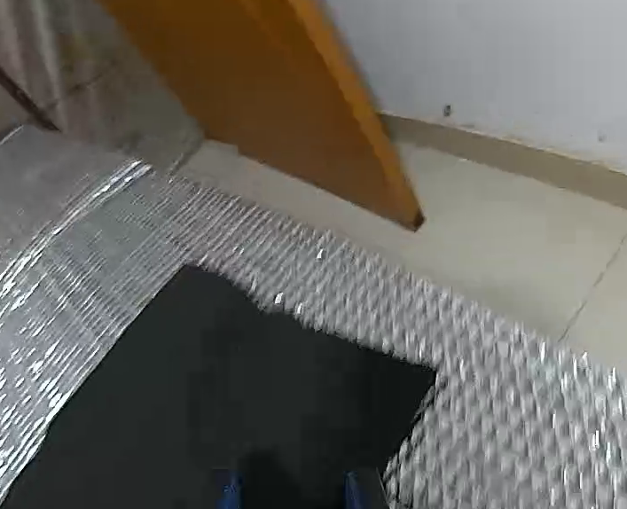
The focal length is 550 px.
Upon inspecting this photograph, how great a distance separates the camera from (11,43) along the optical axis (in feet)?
4.60

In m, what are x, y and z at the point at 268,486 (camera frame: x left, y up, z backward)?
(0.012, -0.061, -0.135)

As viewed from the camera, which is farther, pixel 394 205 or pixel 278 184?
pixel 278 184

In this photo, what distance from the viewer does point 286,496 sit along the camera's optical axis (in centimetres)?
13.1

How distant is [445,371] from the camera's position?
0.442 feet

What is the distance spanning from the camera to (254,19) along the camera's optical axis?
94.2cm

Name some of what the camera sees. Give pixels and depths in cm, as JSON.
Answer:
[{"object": "black garment", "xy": [266, 372], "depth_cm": 16.2}, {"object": "door", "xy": [231, 0], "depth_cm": 94.5}, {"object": "foil", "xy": [568, 461], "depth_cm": 10.5}]

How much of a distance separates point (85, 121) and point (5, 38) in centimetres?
39.2

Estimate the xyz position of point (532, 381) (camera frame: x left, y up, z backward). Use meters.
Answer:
(-0.053, -0.029, -0.122)

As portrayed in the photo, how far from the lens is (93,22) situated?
153.8 cm

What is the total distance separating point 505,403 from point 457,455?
0.056ft

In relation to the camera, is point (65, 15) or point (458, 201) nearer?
point (458, 201)

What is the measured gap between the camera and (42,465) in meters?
0.18

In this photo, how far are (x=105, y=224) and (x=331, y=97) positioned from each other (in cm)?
74.9

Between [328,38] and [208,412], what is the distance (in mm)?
823

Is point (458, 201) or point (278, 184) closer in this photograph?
point (458, 201)

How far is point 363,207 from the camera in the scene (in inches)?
47.70

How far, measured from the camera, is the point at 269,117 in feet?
4.16
